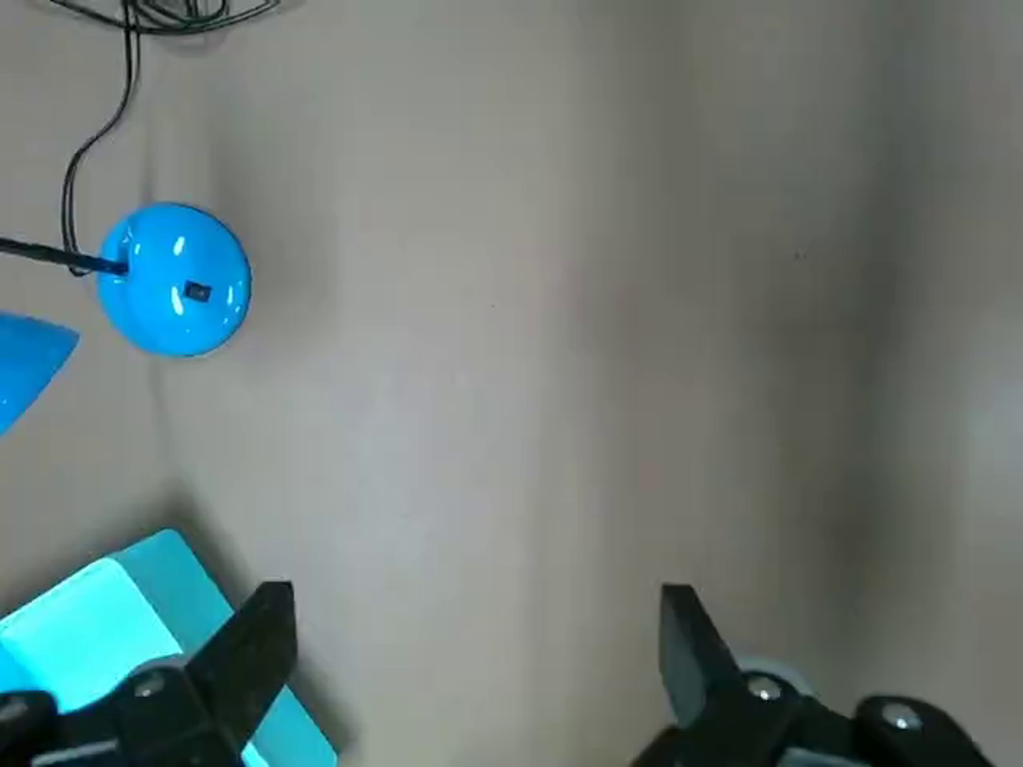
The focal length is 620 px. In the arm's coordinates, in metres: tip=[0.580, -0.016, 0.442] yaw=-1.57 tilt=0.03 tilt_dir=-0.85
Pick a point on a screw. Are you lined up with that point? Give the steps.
Screw: pixel (897, 715)
Spot straight below the gripper: (502, 395)
Error right in the picture ~ 0.063 m
Error up in the picture ~ 0.010 m (as if seen from straight overhead; perspective puts the point's pixel below the landing spot)
Picture right, in the arm's axes = (cos(yaw), sin(yaw)) = (cos(-1.57), sin(-1.57)) = (0.001, -1.000)
Picture up, in the arm's axes = (-sin(yaw), cos(yaw)) = (1.000, 0.001)
Move = error right * picture right + error up * picture up = 0.063 * (0.001, -1.000) + 0.010 * (1.000, 0.001) = (0.010, -0.063) m
Target = tip + move = (0.580, -0.016) + (0.010, -0.063) = (0.590, -0.079) m
Length of the move = sqrt(0.010**2 + (-0.063)**2) = 0.064 m
Lined up (within 0.02 m)? 0.064 >= 0.02, so no
